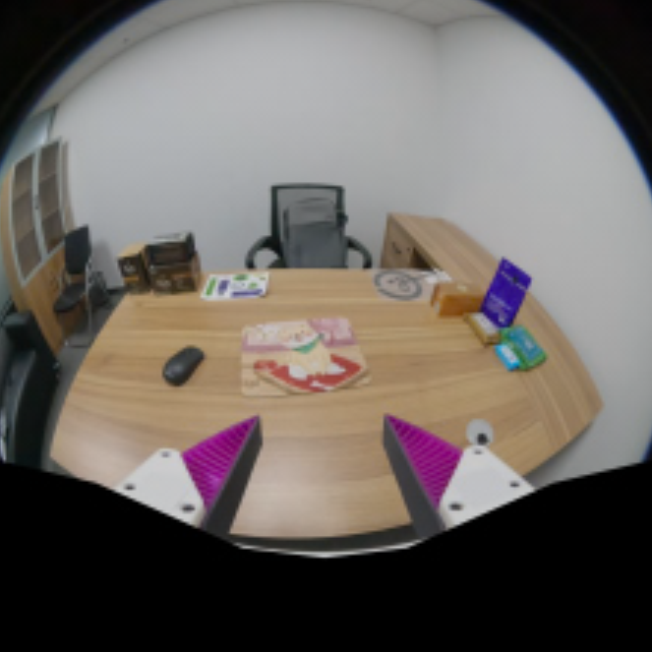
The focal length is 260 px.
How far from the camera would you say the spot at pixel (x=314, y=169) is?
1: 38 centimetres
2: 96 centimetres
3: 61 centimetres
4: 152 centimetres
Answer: 4
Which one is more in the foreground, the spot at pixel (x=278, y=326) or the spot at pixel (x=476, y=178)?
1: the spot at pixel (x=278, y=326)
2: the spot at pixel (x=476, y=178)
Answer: 1
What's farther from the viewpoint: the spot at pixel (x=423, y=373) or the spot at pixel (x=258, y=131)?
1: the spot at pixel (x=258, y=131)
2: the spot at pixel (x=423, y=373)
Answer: 1
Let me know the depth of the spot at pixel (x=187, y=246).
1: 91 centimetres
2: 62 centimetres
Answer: 2
